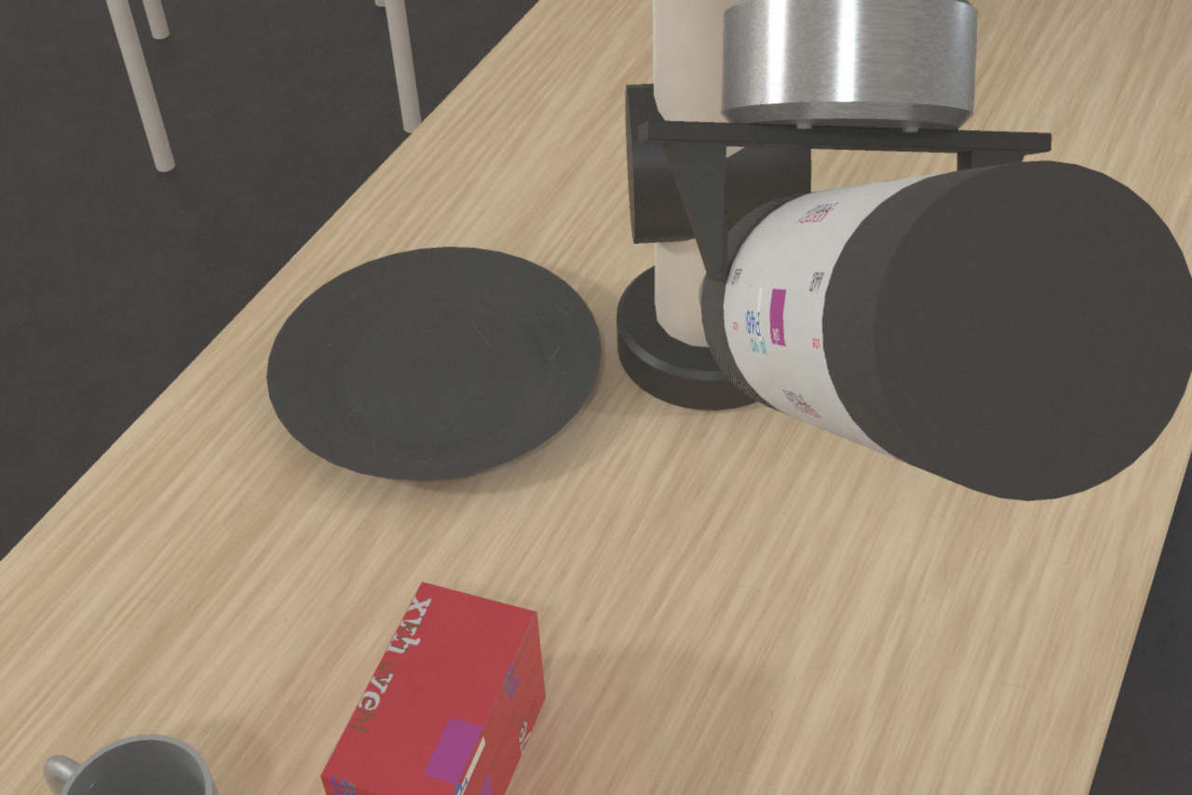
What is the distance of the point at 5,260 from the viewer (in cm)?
214.5

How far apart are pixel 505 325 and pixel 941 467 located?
70.1cm

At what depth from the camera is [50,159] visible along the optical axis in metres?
2.31

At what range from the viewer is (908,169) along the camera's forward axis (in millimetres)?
1130

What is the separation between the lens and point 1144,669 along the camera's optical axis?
1.60 m

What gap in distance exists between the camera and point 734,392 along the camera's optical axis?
94.7 cm

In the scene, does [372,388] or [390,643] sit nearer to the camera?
[390,643]

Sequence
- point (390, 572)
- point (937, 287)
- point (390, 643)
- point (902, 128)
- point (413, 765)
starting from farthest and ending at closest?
point (390, 572), point (390, 643), point (413, 765), point (902, 128), point (937, 287)

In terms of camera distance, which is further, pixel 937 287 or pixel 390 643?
pixel 390 643

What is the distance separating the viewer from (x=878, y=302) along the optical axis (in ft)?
1.08

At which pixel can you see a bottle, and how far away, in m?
(965, 322), 0.332 m

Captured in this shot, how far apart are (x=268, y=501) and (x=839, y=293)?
62.6 centimetres

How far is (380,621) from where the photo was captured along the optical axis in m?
0.85

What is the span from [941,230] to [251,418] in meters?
0.71

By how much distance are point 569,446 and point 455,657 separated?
9.15 inches

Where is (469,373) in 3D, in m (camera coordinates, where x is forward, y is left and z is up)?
(0.987, 0.083, 0.016)

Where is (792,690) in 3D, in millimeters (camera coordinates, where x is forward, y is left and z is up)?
(814, -106, -159)

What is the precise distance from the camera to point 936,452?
33.4cm
